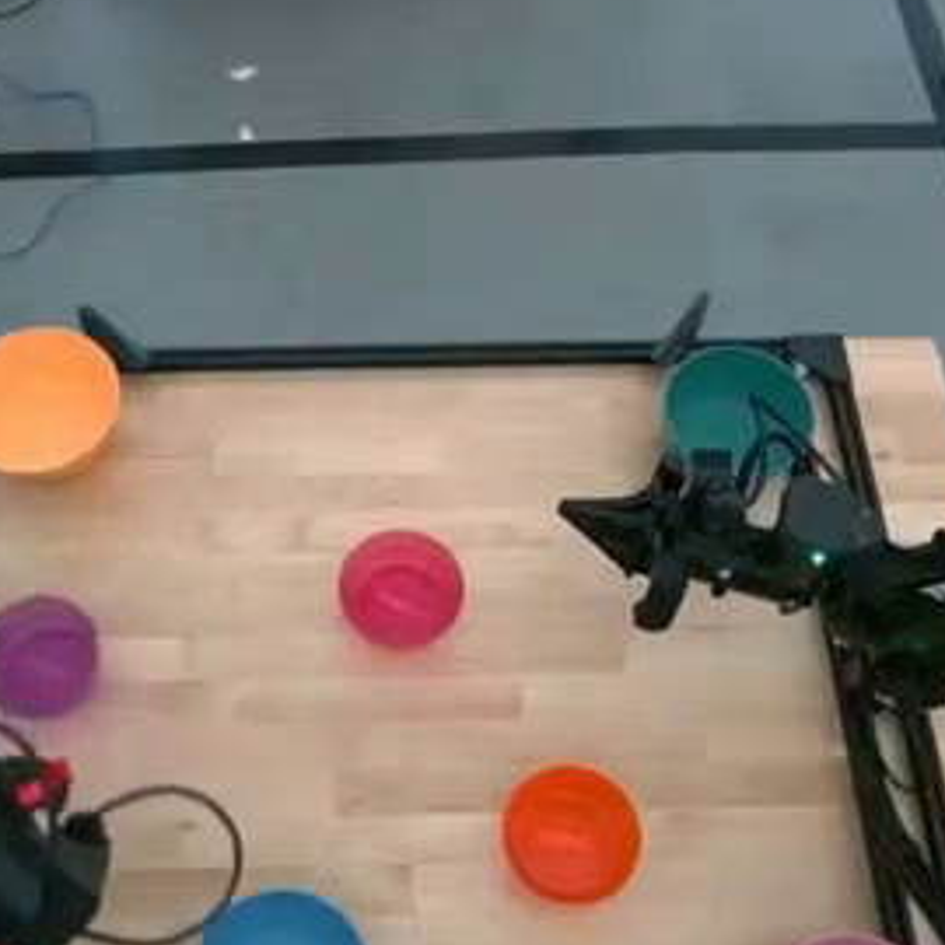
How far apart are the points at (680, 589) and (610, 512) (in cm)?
10.1
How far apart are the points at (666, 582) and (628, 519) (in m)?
0.083
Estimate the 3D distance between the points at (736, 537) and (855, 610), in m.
0.104
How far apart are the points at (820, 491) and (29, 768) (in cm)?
63.4
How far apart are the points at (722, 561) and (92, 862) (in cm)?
53.2
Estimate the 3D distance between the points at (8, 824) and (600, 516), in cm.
50.2
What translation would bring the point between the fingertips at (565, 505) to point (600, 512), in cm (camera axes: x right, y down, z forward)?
2.5, 0.6, -1.8
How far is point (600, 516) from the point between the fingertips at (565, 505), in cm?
3.2
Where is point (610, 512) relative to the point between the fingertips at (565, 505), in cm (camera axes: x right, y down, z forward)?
3.4, 0.6, -1.8
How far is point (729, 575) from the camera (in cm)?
89.2
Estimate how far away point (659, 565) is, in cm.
83.3
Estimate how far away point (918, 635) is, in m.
0.887
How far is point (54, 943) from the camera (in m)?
0.709
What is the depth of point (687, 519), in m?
0.888
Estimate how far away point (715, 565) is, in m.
0.890
